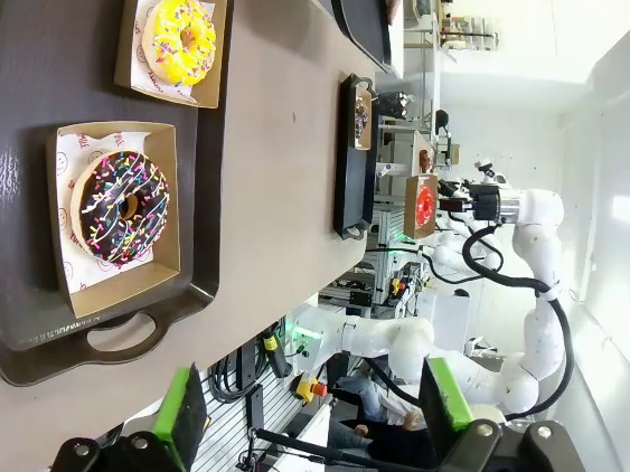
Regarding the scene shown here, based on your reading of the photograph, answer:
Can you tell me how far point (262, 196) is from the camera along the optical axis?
1.963ft

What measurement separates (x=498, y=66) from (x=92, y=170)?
4590 millimetres

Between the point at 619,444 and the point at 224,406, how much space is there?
301.4 centimetres

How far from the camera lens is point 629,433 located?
202.8 centimetres

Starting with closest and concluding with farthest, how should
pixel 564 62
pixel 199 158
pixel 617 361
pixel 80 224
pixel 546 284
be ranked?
pixel 80 224, pixel 199 158, pixel 546 284, pixel 617 361, pixel 564 62

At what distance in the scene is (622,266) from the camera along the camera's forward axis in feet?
8.967

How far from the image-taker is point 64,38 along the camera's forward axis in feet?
0.828

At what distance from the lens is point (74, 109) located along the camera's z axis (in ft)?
0.913

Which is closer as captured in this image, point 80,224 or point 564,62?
point 80,224

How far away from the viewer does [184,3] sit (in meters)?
0.327

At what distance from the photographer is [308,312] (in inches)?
46.13

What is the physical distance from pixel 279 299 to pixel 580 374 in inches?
147.96

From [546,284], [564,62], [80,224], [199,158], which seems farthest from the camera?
[564,62]

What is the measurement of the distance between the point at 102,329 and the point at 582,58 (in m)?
4.786

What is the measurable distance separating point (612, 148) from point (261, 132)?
152.13 inches

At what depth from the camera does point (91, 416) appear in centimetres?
32.0

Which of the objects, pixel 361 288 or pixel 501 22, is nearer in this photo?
pixel 361 288

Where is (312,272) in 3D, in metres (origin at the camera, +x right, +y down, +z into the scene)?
(-0.005, 0.075, 0.831)

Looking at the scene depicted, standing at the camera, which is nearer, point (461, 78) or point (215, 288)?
point (215, 288)

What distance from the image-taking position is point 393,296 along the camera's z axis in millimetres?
2845

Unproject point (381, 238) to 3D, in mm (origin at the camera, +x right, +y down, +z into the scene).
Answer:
(431, 18, 2621)

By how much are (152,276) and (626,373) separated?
11.119 feet

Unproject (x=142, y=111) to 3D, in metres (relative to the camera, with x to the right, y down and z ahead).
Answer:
(-0.164, -0.120, 0.352)
